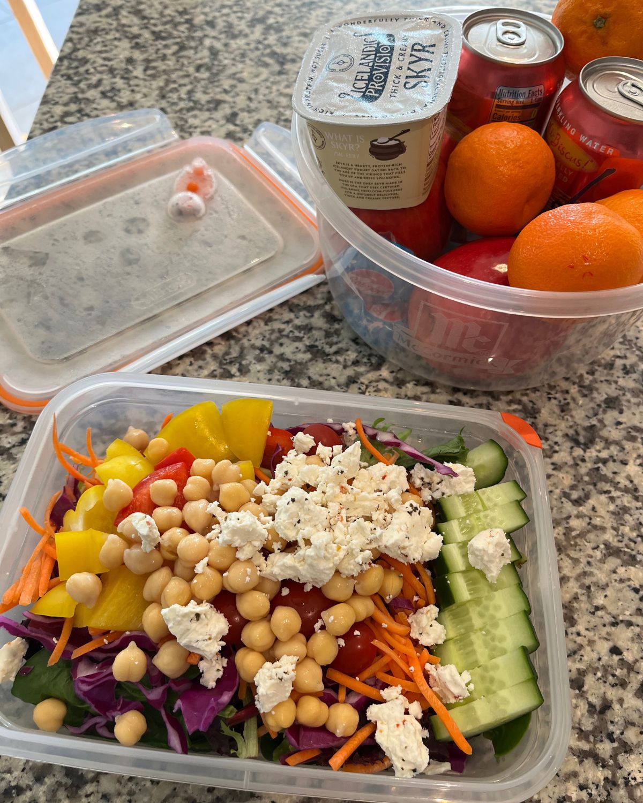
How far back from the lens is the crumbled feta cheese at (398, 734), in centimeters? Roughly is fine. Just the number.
32
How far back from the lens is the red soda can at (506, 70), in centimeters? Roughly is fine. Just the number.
39
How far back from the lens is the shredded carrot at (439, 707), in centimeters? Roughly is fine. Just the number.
33
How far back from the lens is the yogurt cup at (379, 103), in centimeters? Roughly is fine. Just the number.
35
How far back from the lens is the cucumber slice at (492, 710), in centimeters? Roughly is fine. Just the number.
33
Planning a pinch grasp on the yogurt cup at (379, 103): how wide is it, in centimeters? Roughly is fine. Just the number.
7
